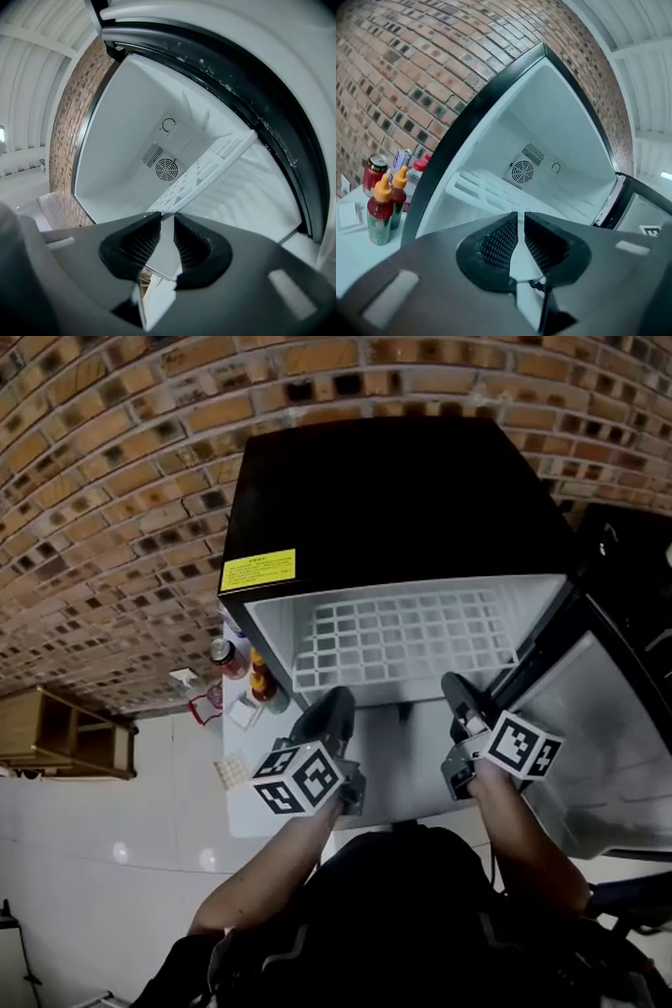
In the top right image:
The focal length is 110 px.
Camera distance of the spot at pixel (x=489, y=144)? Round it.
Around 12 in.
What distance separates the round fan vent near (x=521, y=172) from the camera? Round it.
Around 14 in.
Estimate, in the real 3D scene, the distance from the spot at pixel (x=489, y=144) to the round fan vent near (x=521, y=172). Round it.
Around 5 in.
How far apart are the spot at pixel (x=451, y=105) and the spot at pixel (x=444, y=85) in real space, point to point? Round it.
Around 4 in.
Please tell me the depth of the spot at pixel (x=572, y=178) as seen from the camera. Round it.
Around 14 in.
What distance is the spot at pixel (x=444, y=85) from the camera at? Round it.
Around 13 in.
